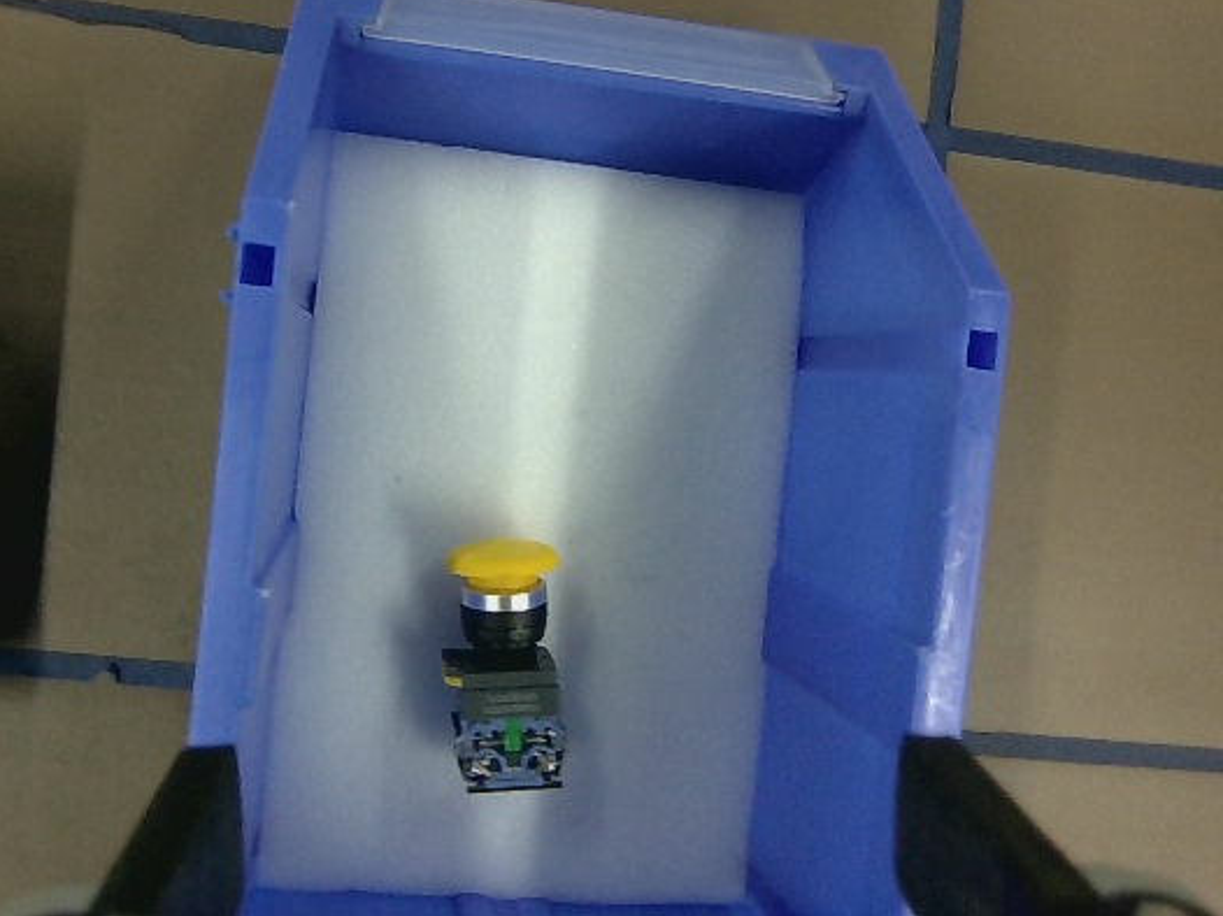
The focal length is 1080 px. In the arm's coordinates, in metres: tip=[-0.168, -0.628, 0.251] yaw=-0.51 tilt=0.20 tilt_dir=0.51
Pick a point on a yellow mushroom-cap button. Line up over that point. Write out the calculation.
Yellow mushroom-cap button: at (491, 563)
Spot straight below the gripper: (460, 589)
Error right in the image ≈ 0.010 m
Error up in the image ≈ 0.008 m
Image right, in the arm's axes = (cos(yaw), sin(yaw)) = (cos(-0.51), sin(-0.51)) = (0.873, -0.488)
Image up, in the arm's axes = (-sin(yaw), cos(yaw)) = (0.488, 0.873)
Move = error right × image right + error up × image up = 0.010 × (0.873, -0.488) + 0.008 × (0.488, 0.873) = (0.013, 0.002) m
Target = tip + move = (-0.168, -0.628) + (0.013, 0.002) = (-0.155, -0.626) m
Distance to move = √(0.013² + 0.002²) = 0.013 m
Lined up already (within 0.02 m)? 0.013 < 0.02, so yes
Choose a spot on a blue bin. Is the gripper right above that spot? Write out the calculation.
Blue bin: at (403, 61)
Spot straight below the gripper: (460, 589)
Error right in the image ≈ -0.016 m
Error up in the image ≈ 0.170 m
Image right, in the arm's axes = (cos(yaw), sin(yaw)) = (cos(-0.51), sin(-0.51)) = (0.873, -0.488)
Image up, in the arm's axes = (-sin(yaw), cos(yaw)) = (0.488, 0.873)
Move = error right × image right + error up × image up = -0.016 × (0.873, -0.488) + 0.170 × (0.488, 0.873) = (0.069, 0.156) m
Target = tip + move = (-0.168, -0.628) + (0.069, 0.156) = (-0.099, -0.472) m
Distance to move = √(0.069² + 0.156²) = 0.171 m
Lined up (within 0.02 m)? 0.171 ≥ 0.02, so no
